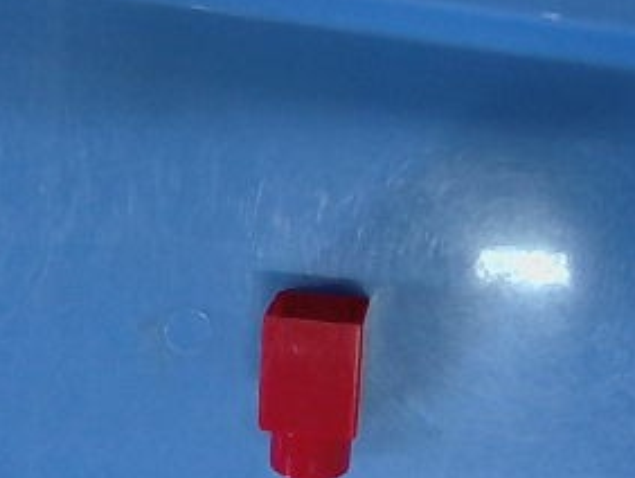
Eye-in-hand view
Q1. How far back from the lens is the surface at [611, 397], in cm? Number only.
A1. 34.5

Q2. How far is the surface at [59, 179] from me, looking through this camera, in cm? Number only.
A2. 35.2

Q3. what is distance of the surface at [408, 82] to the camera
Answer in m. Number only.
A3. 0.331

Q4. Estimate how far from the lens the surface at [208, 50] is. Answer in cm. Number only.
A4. 33.6

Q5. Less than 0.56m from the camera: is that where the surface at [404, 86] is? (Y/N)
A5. Y

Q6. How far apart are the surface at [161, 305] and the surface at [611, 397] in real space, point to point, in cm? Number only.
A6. 15.4

